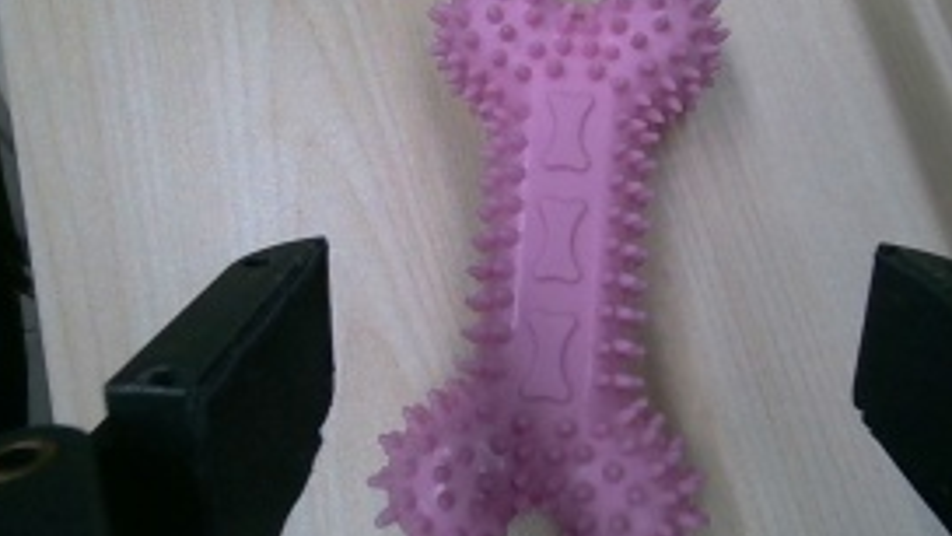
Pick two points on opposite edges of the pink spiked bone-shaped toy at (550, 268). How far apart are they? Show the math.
Real size ≈ 9.2 cm
Edge pixels: (538, 505), (564, 5)
Size in pixels = √((564 - 538)² + (505 - 5)²) = 501 px
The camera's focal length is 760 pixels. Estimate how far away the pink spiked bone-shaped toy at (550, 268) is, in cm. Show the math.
Distance from the camera = focal length · real size / size in pixels = 760 · 9.2 / 501 = 14.0 cm
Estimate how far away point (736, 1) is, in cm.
17.4
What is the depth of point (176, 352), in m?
0.070
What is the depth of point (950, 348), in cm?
8.0
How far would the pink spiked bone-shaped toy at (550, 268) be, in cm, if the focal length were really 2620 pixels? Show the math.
Distance from the camera = focal length · real size / size in pixels = 2620 · 9.2 / 501 = 48.1 cm
